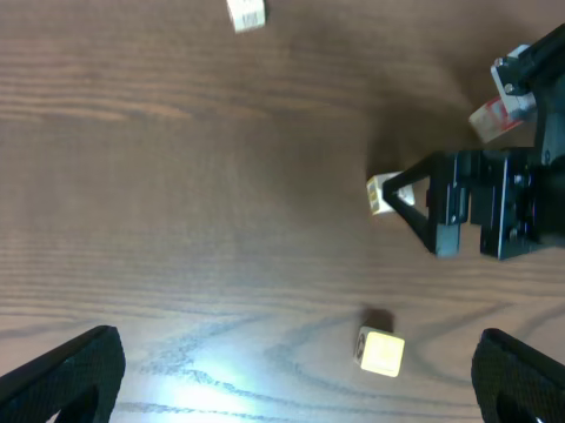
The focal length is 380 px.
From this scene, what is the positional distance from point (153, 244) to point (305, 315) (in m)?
0.148

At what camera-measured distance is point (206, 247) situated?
1.122 ft

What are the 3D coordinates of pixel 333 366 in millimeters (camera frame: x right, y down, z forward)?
(44, 134, 328)

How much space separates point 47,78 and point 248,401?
347 mm

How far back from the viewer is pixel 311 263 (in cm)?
34.1

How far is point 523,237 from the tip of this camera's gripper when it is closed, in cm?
19.1

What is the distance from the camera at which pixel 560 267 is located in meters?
0.342

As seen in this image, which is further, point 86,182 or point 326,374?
point 86,182

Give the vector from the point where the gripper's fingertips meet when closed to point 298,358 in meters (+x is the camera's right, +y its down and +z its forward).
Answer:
(0.012, 0.093, 0.234)

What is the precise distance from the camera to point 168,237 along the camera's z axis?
0.343m

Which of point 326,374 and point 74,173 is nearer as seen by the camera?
point 326,374

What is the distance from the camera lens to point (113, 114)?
0.359 metres

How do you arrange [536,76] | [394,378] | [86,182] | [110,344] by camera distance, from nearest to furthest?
1. [110,344]
2. [536,76]
3. [394,378]
4. [86,182]

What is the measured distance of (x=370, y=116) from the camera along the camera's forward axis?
361 mm

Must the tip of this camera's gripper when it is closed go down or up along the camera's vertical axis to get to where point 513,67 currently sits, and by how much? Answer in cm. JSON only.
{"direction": "up", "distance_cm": 12.1}

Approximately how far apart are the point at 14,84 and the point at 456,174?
0.392 metres

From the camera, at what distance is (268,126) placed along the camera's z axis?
1.176 ft

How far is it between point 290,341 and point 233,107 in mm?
219

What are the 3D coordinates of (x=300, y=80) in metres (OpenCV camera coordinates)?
(0.018, -0.125, 0.365)

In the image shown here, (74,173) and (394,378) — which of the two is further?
(74,173)

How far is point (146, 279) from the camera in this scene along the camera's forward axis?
0.337m

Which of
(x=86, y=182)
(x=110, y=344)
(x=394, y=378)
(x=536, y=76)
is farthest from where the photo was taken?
(x=86, y=182)

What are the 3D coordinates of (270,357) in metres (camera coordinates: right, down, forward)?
(-0.011, 0.126, 0.329)

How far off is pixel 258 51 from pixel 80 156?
193 millimetres

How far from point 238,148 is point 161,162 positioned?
2.78 inches

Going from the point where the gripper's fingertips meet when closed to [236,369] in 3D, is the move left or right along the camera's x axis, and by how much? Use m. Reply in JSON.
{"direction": "left", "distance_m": 0.042}

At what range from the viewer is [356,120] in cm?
36.0
